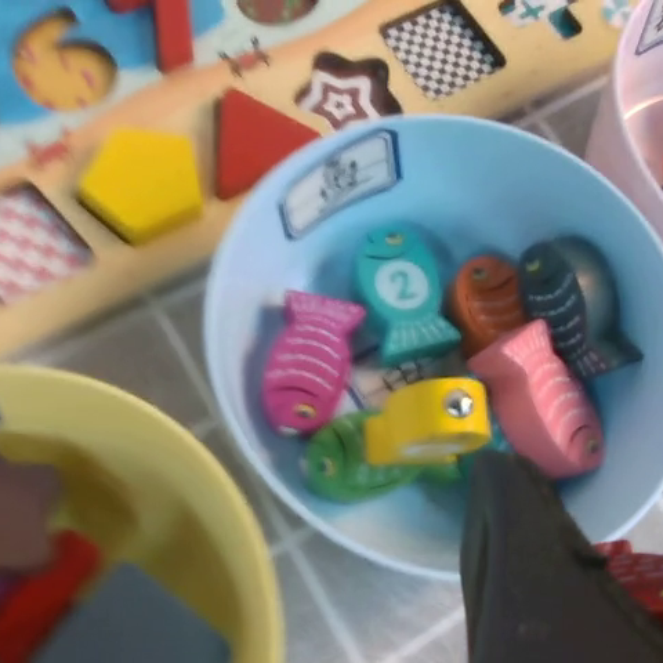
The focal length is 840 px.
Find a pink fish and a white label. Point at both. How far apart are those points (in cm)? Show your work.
Pink fish: pixel (307, 365), depth ~ 22.6 cm
White label: pixel (362, 169), depth ~ 23.2 cm
Gap in the image plane ~ 5.6 cm
Depth gap = 23.2 - 22.6 = 0.6 cm
Total distance = sqrt(gap in the image plane**2 + depth gap**2) = sqrt(5.6**2 + 0.6**2) = 5.6 cm
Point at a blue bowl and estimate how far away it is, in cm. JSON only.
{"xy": [479, 185], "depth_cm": 24.0}
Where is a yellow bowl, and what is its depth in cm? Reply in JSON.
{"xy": [151, 496], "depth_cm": 20.7}
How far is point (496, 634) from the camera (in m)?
0.068
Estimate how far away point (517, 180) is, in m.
0.234
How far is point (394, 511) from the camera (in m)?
0.224
